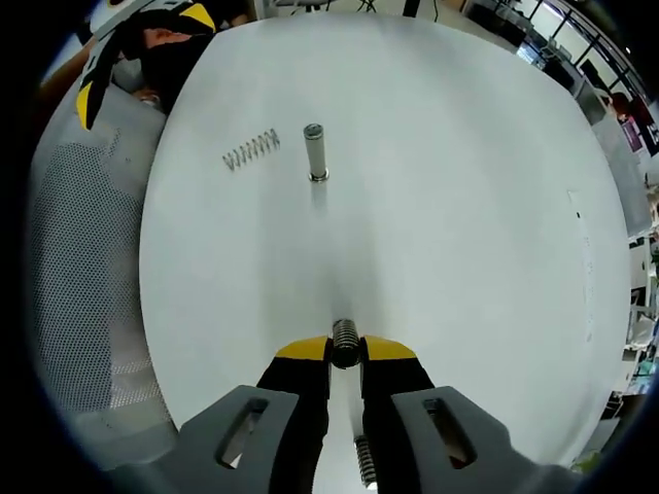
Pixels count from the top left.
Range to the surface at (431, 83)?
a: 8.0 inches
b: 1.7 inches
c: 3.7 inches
a
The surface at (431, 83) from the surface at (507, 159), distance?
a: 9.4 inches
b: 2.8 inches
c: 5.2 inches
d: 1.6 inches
c
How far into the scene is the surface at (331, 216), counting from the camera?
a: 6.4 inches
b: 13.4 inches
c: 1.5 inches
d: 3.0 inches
a
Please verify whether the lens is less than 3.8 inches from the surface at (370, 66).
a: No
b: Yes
a
